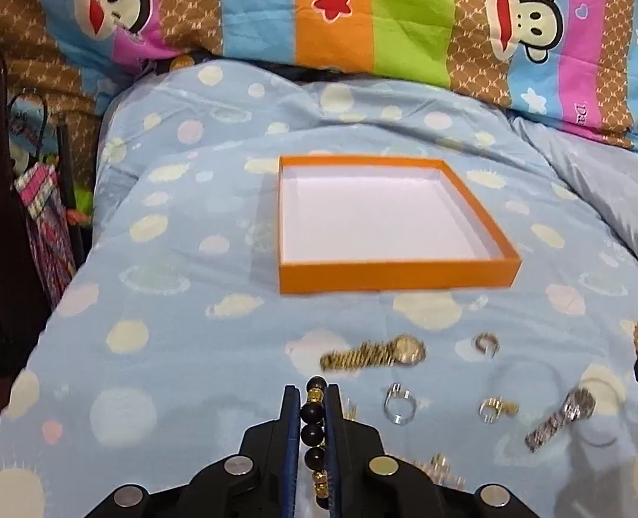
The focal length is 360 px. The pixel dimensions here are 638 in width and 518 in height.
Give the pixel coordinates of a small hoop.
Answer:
[487,342]

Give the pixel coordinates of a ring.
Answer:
[397,396]

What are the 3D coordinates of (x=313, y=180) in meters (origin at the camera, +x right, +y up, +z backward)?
(-0.006, 0.095, -0.431)

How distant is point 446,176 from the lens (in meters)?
0.423

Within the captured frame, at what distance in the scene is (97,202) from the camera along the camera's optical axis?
52.6cm

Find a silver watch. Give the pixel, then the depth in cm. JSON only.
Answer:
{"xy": [560, 420], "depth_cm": 18.5}

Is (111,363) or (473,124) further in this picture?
(473,124)

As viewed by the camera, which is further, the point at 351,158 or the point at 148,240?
the point at 351,158

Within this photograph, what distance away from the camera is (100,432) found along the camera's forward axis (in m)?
0.179

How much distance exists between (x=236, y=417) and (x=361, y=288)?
0.444 feet

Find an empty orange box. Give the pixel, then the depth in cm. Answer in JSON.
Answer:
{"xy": [393, 279], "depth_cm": 27.5}

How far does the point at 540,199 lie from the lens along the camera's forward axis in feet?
1.433

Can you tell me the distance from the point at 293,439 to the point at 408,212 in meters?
0.330

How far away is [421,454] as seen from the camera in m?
0.180

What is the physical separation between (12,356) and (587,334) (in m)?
0.888

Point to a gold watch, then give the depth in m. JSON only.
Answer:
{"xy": [372, 354], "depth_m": 0.235}

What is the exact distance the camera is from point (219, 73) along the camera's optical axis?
1.882ft

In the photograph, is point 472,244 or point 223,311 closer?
point 223,311

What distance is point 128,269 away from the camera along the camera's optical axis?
0.303 meters

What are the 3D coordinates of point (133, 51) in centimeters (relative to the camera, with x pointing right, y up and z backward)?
(-31.6, 37.5, -49.7)

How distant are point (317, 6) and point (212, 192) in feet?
1.263

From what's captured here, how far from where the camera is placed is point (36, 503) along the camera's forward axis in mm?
131
